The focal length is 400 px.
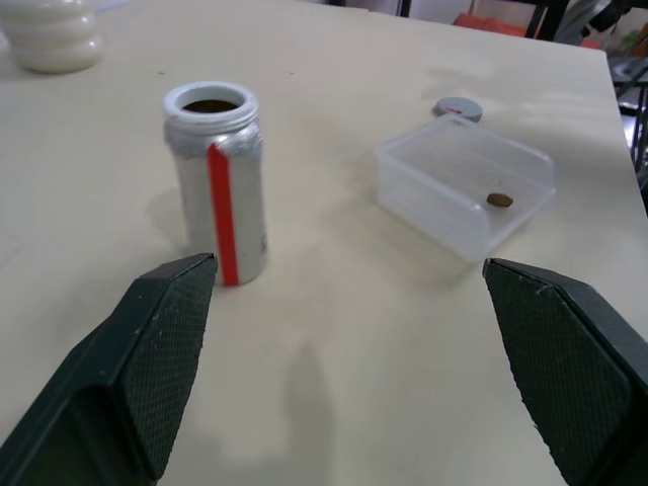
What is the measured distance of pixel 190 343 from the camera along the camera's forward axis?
8.3 centimetres

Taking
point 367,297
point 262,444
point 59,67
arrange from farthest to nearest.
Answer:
point 59,67
point 367,297
point 262,444

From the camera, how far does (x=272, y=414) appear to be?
0.190 meters

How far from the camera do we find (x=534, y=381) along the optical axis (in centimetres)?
7.9

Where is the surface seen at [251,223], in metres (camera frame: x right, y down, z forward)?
(-0.040, -0.011, 0.225)

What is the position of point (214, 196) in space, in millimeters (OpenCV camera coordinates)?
(-56, -24, 206)

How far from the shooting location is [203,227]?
22.1cm

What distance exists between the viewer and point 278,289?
249 millimetres

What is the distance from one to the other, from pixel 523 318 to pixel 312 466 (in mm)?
130

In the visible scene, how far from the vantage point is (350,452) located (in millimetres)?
178

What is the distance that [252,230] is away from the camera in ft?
0.749

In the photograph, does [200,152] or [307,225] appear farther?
[307,225]

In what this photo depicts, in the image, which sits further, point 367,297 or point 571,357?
point 367,297

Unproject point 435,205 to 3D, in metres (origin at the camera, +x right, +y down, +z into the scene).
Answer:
(0.078, -0.027, 0.277)

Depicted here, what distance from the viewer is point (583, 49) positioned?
25.30 inches

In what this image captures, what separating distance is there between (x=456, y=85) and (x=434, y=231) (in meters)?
0.298

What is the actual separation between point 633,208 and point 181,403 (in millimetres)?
372

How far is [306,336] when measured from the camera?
223mm

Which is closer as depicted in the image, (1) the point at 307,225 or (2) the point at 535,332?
(2) the point at 535,332

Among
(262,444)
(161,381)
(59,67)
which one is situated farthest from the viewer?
(59,67)

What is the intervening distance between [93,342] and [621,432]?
0.082m

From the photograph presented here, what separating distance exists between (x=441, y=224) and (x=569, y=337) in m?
0.217

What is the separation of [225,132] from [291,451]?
150 millimetres
